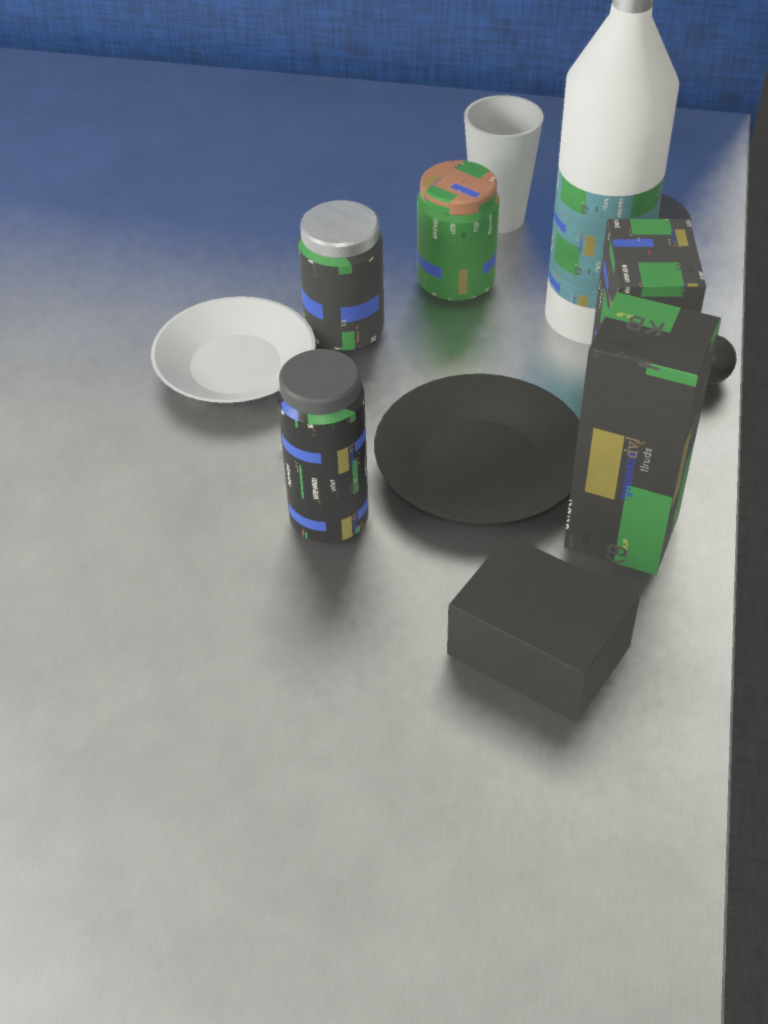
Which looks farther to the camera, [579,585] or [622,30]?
[622,30]

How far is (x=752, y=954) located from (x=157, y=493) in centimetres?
94.0

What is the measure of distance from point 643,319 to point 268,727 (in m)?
0.378

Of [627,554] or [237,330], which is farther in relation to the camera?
[237,330]

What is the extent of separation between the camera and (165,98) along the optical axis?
1487 millimetres

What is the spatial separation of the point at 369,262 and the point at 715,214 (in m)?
0.406

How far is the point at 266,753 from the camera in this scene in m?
0.896

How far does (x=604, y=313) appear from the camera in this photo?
3.455 feet

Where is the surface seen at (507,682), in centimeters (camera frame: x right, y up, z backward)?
(8.7, -12.0, -92.7)

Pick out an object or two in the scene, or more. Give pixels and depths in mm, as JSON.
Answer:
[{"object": "plate", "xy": [478, 448], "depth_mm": 1089}]

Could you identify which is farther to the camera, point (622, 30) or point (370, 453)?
point (370, 453)

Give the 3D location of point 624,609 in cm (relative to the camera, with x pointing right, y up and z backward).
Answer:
(16.4, -6.7, -90.3)

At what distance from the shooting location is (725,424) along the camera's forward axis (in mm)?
1110

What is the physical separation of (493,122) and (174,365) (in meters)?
0.399

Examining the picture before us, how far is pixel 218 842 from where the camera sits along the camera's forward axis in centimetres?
85.1

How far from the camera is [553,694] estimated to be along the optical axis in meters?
0.903

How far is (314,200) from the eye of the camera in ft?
4.413

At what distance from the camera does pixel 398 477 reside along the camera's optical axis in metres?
1.049
